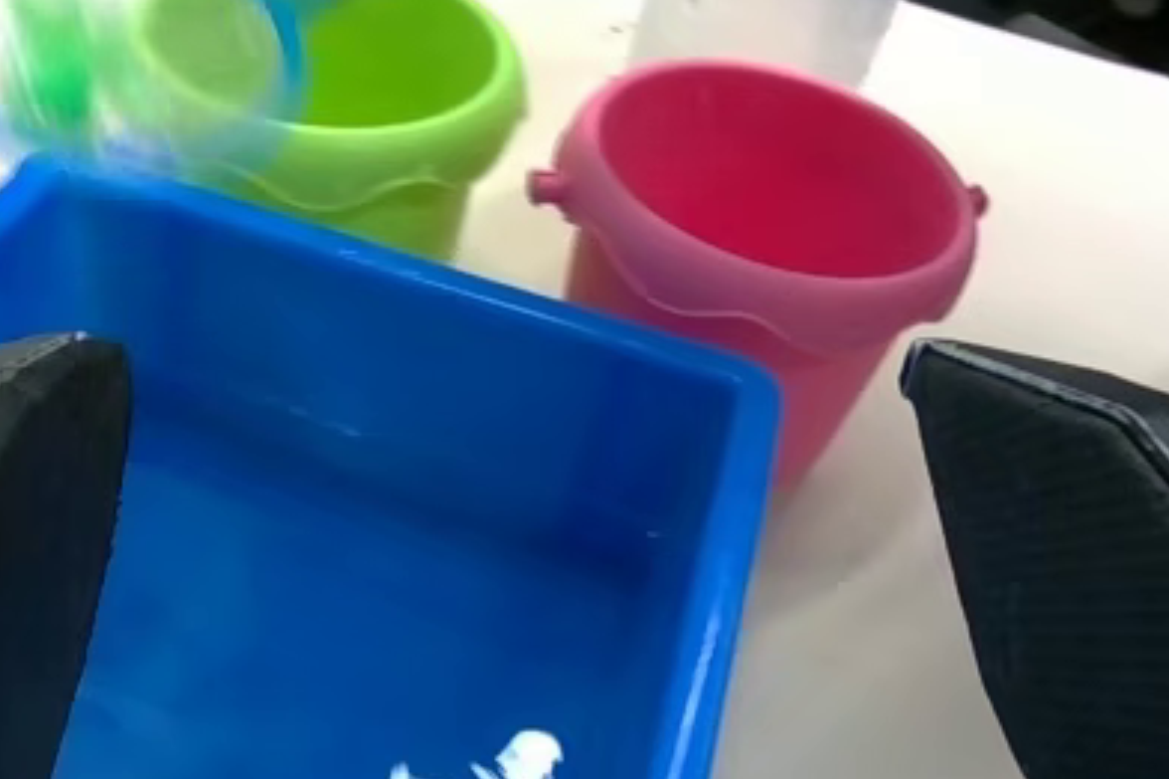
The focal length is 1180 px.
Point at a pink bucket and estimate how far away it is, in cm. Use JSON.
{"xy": [764, 216], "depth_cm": 36.3}
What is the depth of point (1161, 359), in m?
0.45
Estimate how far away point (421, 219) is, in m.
0.32
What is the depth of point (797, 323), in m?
0.28
